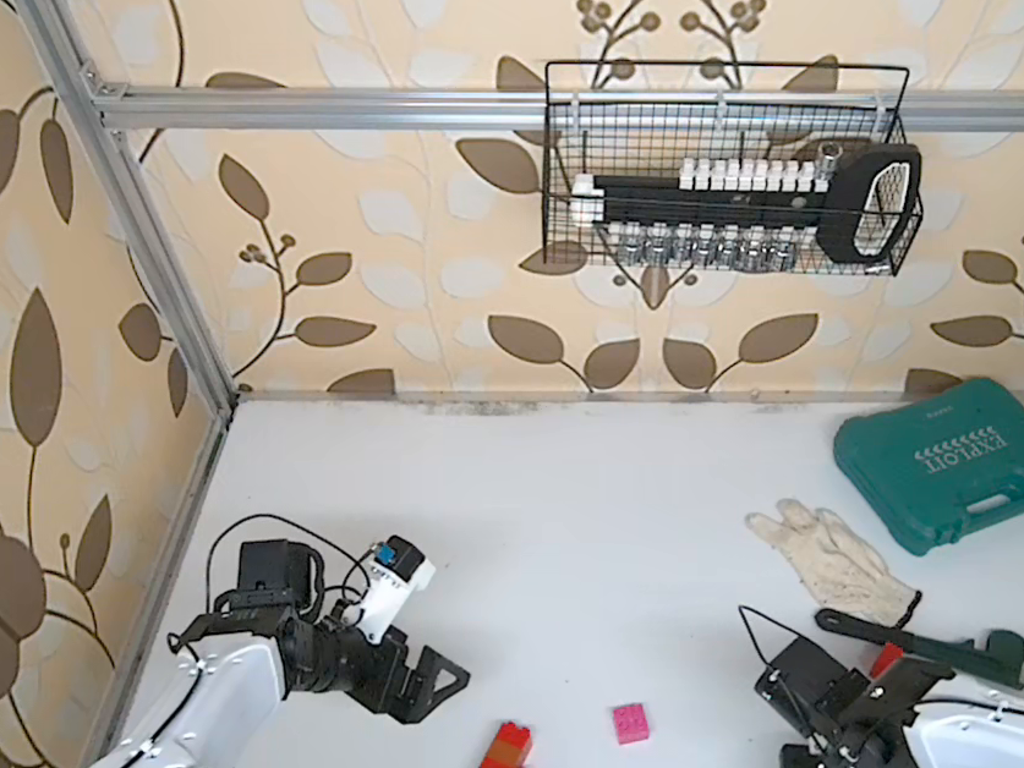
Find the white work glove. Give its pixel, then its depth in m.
(837, 566), 1.045 m
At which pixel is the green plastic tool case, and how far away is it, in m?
(936, 462), 1.090 m
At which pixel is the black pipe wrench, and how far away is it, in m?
(1003, 653), 0.974 m
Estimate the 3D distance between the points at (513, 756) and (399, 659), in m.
0.186
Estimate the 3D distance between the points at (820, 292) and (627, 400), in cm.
29.5
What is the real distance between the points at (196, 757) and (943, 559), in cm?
85.1
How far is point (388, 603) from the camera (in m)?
0.797
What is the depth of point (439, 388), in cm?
125.5
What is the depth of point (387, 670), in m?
0.782
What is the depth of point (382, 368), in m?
1.222
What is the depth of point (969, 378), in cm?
121.0
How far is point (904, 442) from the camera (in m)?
1.118
